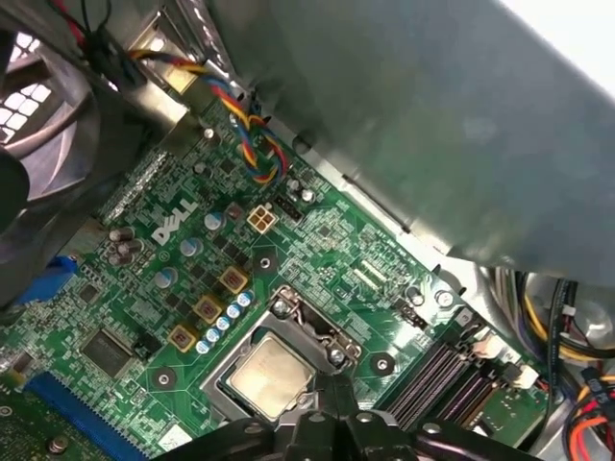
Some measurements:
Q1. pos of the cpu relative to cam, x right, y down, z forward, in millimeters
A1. [-17, 66, 179]

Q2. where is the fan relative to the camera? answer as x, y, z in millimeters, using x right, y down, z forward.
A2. [-87, -45, 130]

